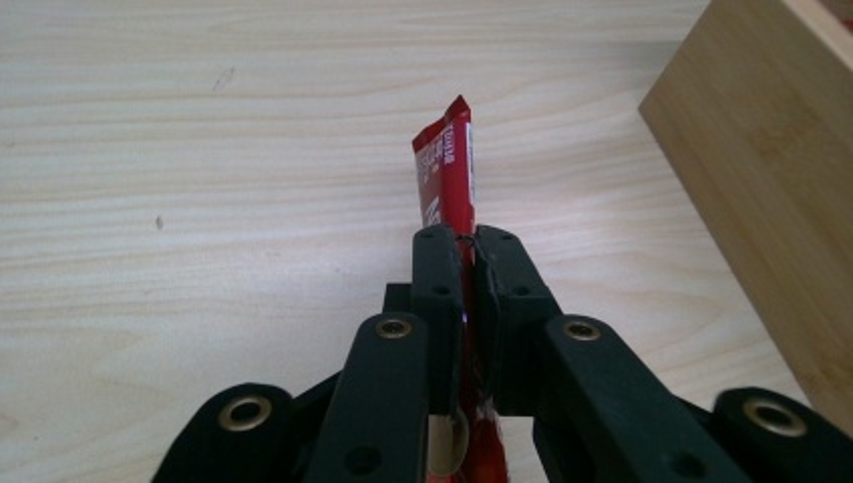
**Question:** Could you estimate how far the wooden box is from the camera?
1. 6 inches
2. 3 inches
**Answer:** 1

